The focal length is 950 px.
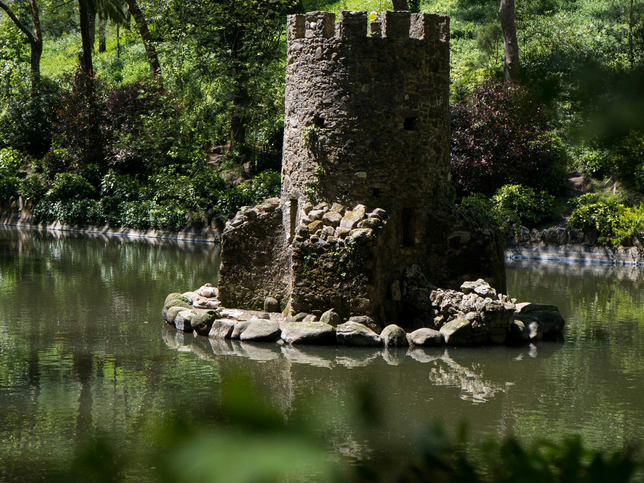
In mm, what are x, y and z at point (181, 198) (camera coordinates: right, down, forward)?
(-3707, -1123, 24947)

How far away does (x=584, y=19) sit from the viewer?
3129 centimetres

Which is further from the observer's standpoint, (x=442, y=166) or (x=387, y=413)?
(x=442, y=166)

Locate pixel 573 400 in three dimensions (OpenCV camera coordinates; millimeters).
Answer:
(2460, 1555, 9535)

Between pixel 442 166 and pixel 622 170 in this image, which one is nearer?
pixel 622 170

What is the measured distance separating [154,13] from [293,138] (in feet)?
46.0

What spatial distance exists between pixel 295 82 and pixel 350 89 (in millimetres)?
975

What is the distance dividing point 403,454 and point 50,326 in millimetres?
11222

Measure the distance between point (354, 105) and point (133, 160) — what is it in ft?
54.8

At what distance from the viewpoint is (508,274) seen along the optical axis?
729 inches

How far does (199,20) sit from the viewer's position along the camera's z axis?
25025mm

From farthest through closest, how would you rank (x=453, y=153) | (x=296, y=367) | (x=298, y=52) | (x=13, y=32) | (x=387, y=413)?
(x=13, y=32) → (x=453, y=153) → (x=298, y=52) → (x=296, y=367) → (x=387, y=413)

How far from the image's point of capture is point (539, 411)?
29.8ft

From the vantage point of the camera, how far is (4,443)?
306 inches

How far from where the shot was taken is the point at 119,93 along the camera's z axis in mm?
27868

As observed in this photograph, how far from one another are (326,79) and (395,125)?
111 centimetres

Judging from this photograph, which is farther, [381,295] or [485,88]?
[485,88]

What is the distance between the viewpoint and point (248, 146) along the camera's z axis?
26.2 m

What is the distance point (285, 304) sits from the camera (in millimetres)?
13369

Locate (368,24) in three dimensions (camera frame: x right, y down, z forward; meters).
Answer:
(0.62, -2.89, 12.60)

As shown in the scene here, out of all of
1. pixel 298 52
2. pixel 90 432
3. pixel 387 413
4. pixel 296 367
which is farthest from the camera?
pixel 298 52

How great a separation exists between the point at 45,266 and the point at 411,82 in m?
9.61

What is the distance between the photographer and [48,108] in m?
30.2
